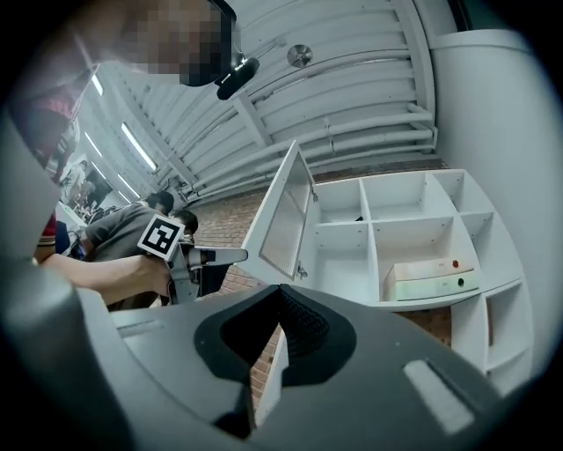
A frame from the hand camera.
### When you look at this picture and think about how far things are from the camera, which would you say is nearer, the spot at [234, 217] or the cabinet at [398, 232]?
The cabinet at [398, 232]

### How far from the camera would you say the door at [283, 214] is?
431 millimetres

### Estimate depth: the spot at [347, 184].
722 millimetres

